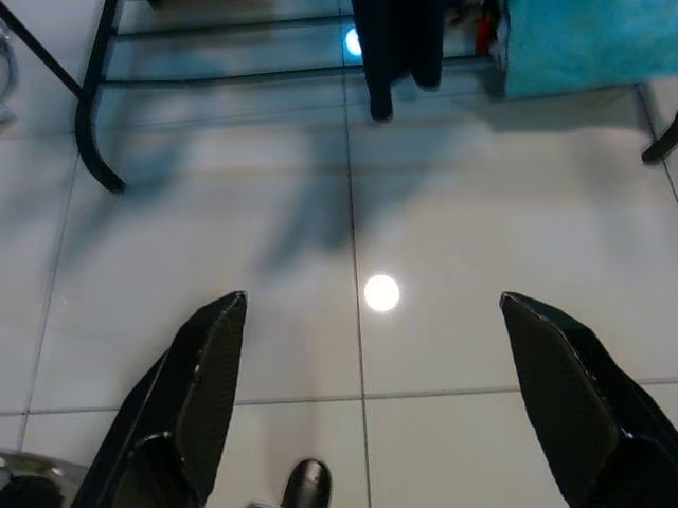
(1) Which is farther away in this picture, the spot at pixel (x=353, y=301) or the spot at pixel (x=594, y=446)?
Solution: The spot at pixel (x=353, y=301)
(2) Please tell me the depth of the white tile floor @ (x=350, y=213) as seen from the camera.
Solution: About 79.2 cm
(3) Work out how far the spot at pixel (x=587, y=349) is from the camera's viewpoint.
Solution: About 8.1 cm
(4) Between the white tile floor @ (x=350, y=213) and the spot at pixel (x=259, y=40), how far is it?
Solution: About 45.3 cm
(5) distance camera the spot at pixel (x=204, y=343)
Solution: About 8.3 cm
(6) What distance is there between the spot at pixel (x=594, y=446) and the spot at pixel (x=204, y=343)?
Solution: About 7.1 cm
(7) Distance of the spot at pixel (x=391, y=153) from the lens?
Solution: About 82.8 cm
(8) depth of the spot at pixel (x=259, y=40)
Solution: About 93.2 cm
